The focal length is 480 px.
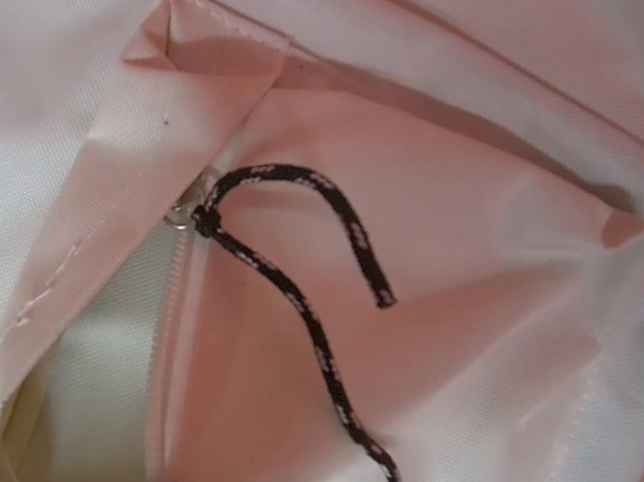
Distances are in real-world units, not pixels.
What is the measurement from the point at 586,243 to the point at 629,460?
0.292ft

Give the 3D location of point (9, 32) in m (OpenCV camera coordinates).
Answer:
(-0.105, -0.068, 0.142)

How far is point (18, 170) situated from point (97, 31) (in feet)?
0.173

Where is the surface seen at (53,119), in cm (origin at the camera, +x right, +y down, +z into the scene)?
(-8.8, -3.9, 14.3)

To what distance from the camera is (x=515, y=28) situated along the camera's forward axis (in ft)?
0.713

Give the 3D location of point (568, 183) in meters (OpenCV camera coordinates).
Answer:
(0.082, -0.020, 0.211)

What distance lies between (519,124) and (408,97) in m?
0.042

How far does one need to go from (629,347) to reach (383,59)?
137 mm

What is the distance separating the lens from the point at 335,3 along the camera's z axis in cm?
18.3

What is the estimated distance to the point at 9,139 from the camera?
0.455 feet

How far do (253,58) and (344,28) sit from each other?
0.035m

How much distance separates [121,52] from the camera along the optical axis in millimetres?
152

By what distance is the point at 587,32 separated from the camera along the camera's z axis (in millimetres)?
228

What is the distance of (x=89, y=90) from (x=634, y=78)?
209 millimetres

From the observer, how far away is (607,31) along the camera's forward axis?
230 millimetres

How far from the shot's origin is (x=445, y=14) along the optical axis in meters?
0.206

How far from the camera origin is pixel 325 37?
0.183 meters

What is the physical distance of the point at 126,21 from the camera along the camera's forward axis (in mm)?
154
